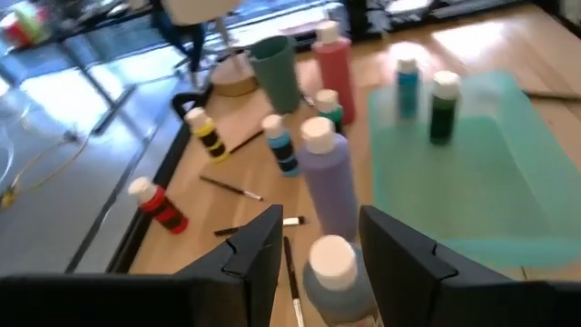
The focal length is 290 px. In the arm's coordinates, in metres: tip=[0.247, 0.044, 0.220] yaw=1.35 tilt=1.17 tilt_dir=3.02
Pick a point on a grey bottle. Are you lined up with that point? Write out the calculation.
Grey bottle: pixel (335, 272)
Going straight down, the gripper lands at: (349, 312)
Offset right in the image ~ -0.004 m
Offset up in the image ~ 0.013 m
Image right, in the arm's axes = (cos(yaw), sin(yaw)) = (cos(1.35), sin(1.35)) = (0.219, 0.976)
Image up, in the arm's axes = (-sin(yaw), cos(yaw)) = (-0.976, 0.219)
Move = offset right * image right + offset up * image up = -0.004 * (0.219, 0.976) + 0.013 * (-0.976, 0.219) = (-0.014, -0.001) m
Target = tip + move = (0.247, 0.044) + (-0.014, -0.001) = (0.233, 0.043) m
Distance to move = sqrt((-0.014)**2 + (-0.001)**2) = 0.014 m
Lined up (within 0.02 m)? 0.014 < 0.02, so yes
